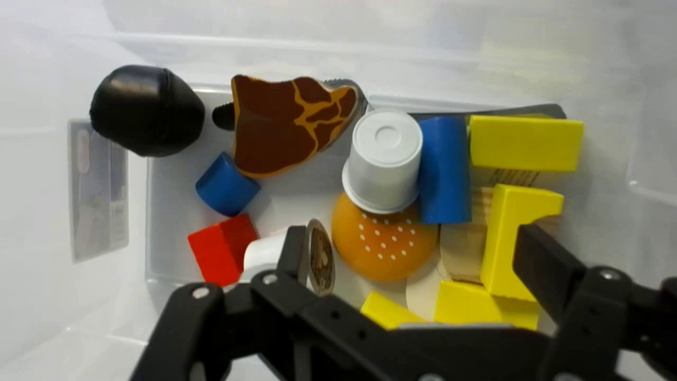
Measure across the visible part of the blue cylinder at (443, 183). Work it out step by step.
Physical span ≈ 6.0 cm
Endpoints: (440, 117), (446, 222)
Apparent span = √((446 − 440)² + (222 − 117)²) = 105 px
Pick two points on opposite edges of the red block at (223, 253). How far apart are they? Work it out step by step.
Physical span ≈ 3.4 cm
Endpoints: (198, 264), (248, 244)
Apparent span = √((248 − 198)² + (264 − 244)²) = 54 px
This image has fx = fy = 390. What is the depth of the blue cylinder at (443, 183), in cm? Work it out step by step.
Depth = focal length × physical span ÷ apparent span = 390 × 6.0 ÷ 105 = 22.3 cm
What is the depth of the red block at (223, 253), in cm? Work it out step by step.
Depth = focal length × physical span ÷ apparent span = 390 × 3.4 ÷ 54 = 24.6 cm
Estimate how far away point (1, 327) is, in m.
0.323
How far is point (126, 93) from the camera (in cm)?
22.4
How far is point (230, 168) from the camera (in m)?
0.257
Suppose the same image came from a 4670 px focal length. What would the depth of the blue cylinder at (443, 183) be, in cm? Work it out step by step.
Depth = focal length × physical span ÷ apparent span = 4670 × 6.0 ÷ 105 = 266.9 cm
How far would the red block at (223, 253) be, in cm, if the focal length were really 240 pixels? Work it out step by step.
Depth = focal length × physical span ÷ apparent span = 240 × 3.4 ÷ 54 = 15.1 cm
